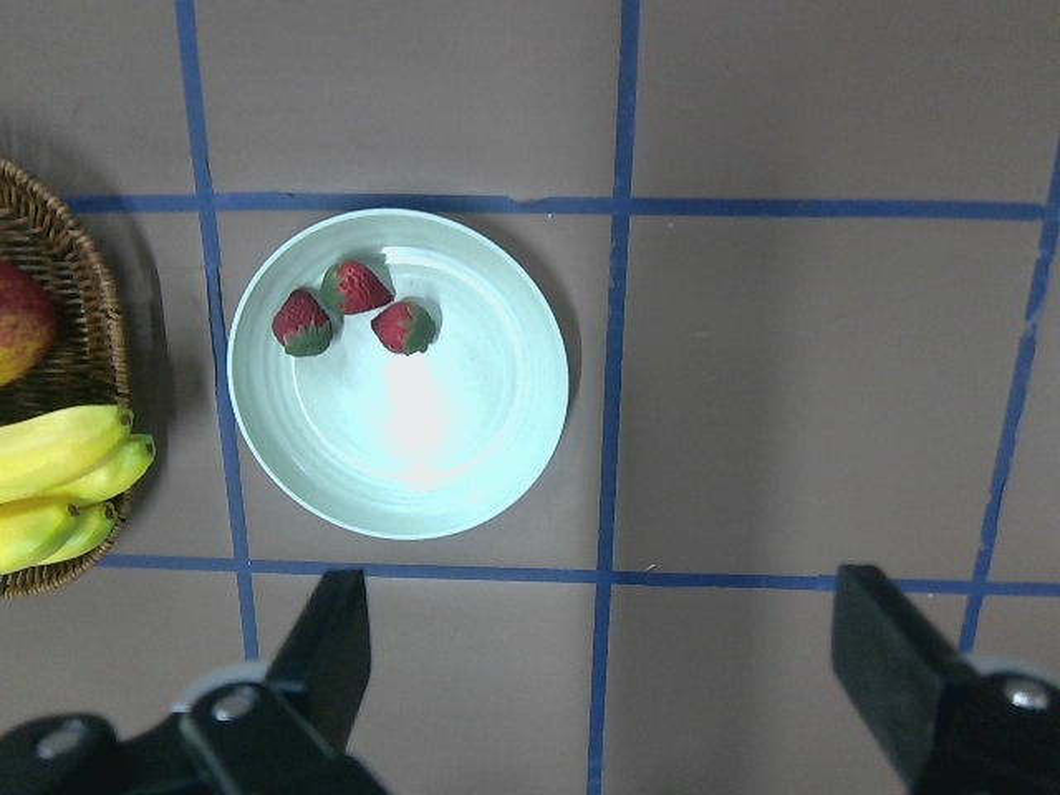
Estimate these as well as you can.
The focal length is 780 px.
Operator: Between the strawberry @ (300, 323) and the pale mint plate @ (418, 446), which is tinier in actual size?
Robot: The strawberry
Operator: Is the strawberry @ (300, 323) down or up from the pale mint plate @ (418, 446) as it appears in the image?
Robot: Up
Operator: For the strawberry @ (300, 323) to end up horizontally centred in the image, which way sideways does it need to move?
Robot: Right
